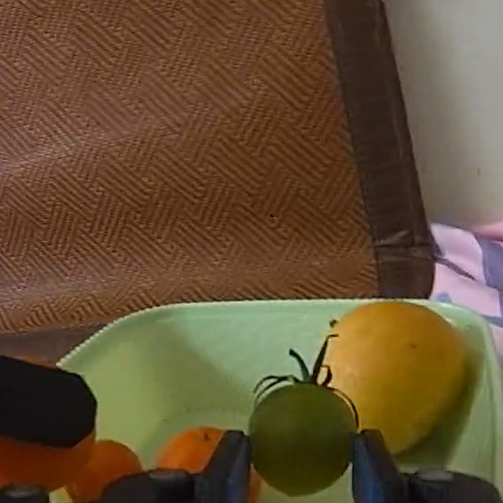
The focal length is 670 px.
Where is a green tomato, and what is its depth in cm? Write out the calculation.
Position in the image: (299, 437)
Edge pixels: (301, 379), (303, 496)
Size in the image = sqrt((303 - 301)^2 + (496 - 379)^2) = 117 px
True size ≈ 2.6 cm
Depth = focal length * true size / size in the image = 670 * 2.6 / 117 = 14.9 cm
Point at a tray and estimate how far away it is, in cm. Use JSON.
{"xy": [152, 346], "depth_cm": 31.8}
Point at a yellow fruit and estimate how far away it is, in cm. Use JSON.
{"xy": [401, 375], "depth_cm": 23.7}
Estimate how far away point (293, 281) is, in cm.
43.1
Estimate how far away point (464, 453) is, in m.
0.229
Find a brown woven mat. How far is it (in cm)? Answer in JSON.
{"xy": [134, 100], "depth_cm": 41.8}
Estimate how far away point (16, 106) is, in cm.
43.4
